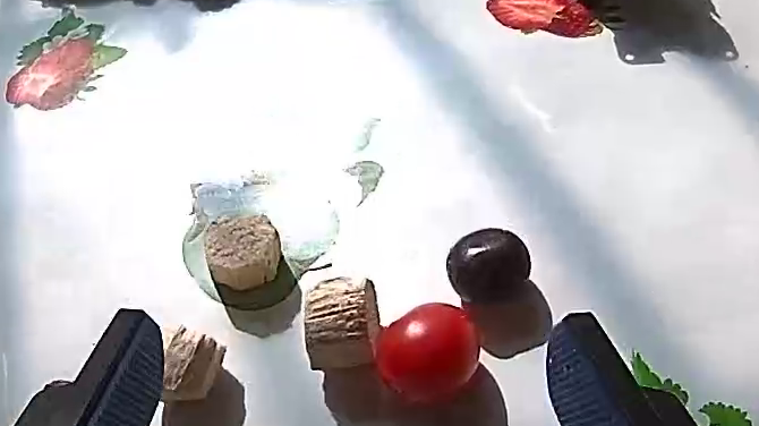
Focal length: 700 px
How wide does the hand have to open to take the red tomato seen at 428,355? 2.9 cm.
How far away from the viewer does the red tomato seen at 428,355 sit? 18.6 cm.
